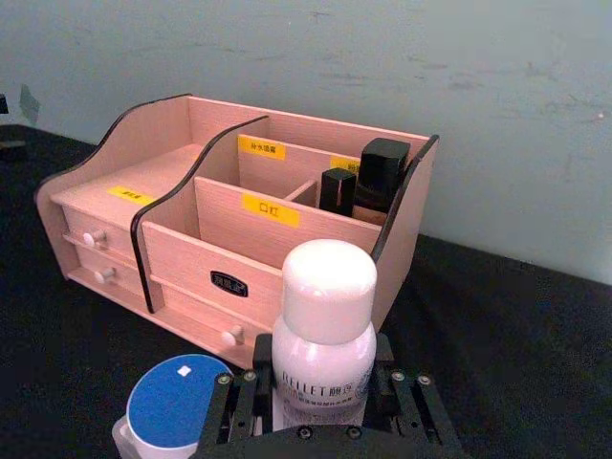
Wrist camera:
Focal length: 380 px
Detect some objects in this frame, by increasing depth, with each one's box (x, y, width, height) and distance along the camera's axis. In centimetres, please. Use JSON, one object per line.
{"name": "white cup blue lid", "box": [127, 355, 103, 93], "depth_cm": 18.5}
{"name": "wooden desktop organizer", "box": [35, 95, 403, 272], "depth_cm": 30.8}

